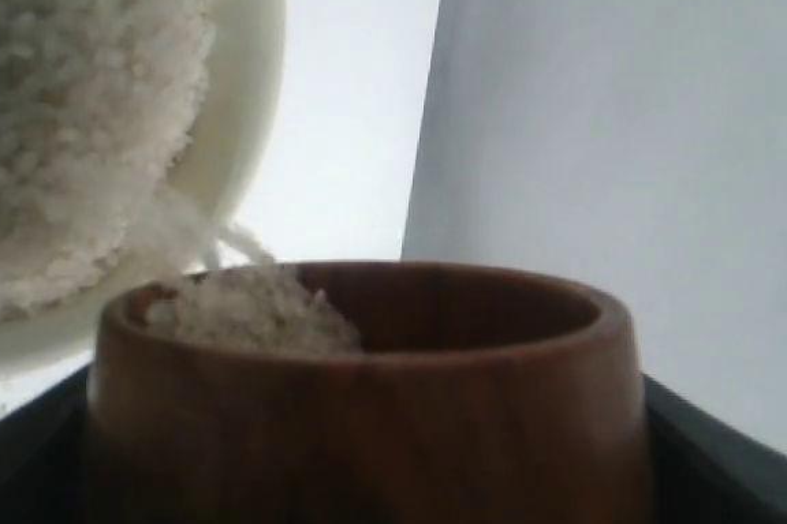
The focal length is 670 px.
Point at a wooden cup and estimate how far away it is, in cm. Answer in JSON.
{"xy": [466, 459], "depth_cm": 6.7}
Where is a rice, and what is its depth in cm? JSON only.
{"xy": [59, 51], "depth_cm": 13.1}
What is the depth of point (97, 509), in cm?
8.1
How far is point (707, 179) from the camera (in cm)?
32.2
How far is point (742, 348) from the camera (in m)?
0.316
